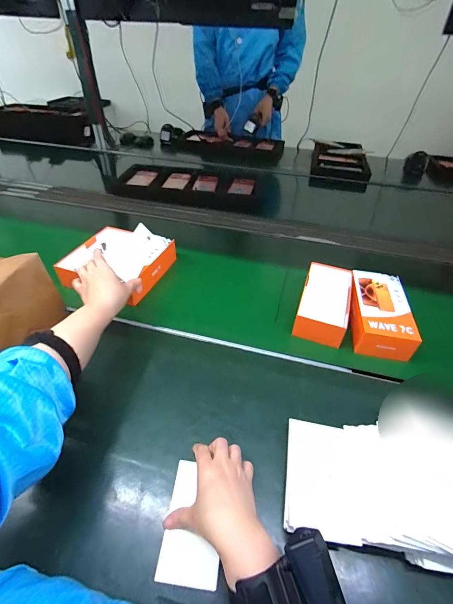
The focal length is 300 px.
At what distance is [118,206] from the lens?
94.6 centimetres

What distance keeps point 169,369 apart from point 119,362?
83 millimetres

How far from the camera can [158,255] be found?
0.672 meters

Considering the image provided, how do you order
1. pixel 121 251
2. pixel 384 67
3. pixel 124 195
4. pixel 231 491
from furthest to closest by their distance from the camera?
pixel 384 67, pixel 124 195, pixel 121 251, pixel 231 491

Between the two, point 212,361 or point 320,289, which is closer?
point 212,361

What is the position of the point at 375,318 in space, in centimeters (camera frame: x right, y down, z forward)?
(26.0, 2.9, 53.0)

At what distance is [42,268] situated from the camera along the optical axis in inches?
19.03

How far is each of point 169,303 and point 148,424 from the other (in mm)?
268

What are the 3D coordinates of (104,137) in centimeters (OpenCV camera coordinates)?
(-52.8, -71.4, 132.0)

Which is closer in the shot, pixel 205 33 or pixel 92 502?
pixel 92 502

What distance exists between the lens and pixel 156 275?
0.672 m

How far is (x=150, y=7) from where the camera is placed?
3.235ft

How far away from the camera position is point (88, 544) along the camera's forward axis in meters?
0.352

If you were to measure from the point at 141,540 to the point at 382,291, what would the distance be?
0.550 m

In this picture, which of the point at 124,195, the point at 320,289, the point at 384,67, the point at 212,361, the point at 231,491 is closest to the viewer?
the point at 231,491

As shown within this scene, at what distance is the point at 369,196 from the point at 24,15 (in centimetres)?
146.1

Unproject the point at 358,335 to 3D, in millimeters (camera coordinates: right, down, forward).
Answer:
(227, 57, 521)

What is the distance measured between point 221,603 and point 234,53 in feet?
5.673

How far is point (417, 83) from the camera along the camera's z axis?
123.7 cm

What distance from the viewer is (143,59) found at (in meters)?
1.200

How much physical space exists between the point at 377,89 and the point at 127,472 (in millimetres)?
1652

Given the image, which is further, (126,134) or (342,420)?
(126,134)

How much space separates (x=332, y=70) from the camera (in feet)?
4.314
